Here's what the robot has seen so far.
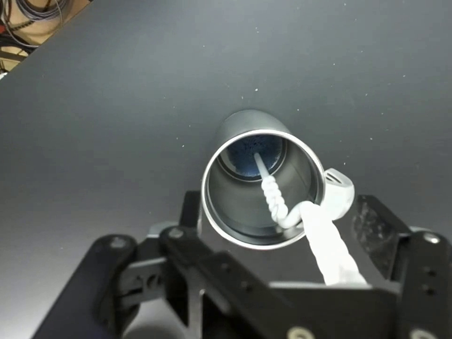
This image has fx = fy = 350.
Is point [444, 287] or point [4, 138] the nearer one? Point [444, 287]
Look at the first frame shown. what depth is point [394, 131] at Roughly 45.6 centimetres
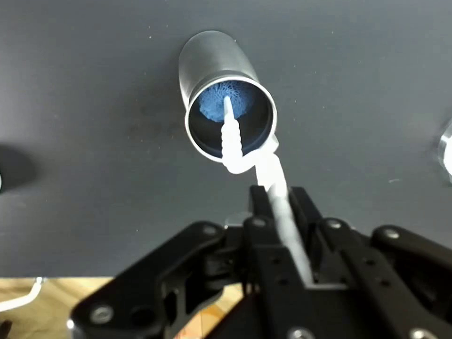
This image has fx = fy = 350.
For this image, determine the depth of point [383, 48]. Roughly 54.2 centimetres
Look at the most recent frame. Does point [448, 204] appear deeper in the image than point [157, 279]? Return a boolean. True
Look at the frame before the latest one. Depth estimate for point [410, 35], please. Roughly 43.2 centimetres
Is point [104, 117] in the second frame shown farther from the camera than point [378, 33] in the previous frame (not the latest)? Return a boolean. True
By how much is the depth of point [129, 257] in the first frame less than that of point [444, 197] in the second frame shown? 60.8 centimetres
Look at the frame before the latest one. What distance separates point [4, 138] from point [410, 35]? Roughly 55.0 centimetres
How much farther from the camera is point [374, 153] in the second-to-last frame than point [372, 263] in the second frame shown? 36.4 centimetres
